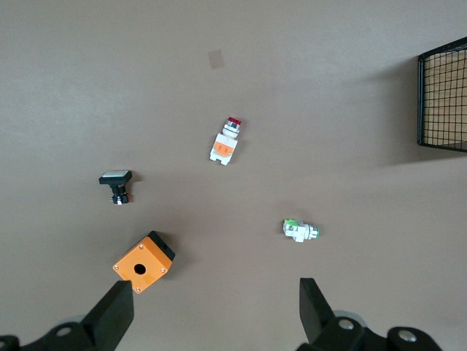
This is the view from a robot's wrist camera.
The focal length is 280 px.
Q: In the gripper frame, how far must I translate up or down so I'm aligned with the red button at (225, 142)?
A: up: 9.5cm
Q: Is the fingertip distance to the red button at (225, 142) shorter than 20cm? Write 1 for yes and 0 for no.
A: 0
